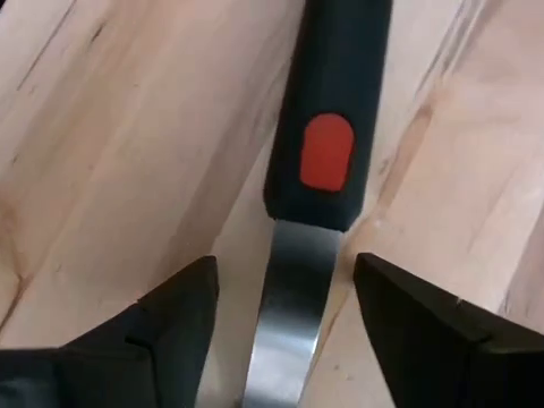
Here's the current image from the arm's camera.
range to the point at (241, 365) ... 4.0 in
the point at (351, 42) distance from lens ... 3.3 in
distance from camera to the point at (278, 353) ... 3.8 in
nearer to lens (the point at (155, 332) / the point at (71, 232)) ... the point at (155, 332)
